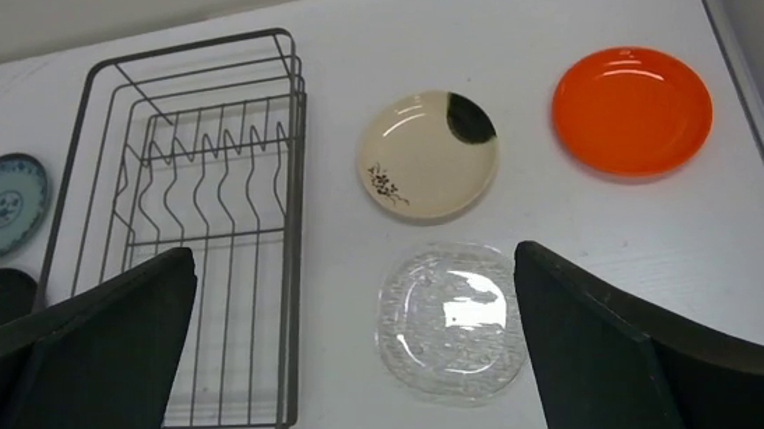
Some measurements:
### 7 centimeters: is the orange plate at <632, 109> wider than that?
yep

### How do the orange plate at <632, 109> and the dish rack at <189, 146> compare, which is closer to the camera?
the orange plate

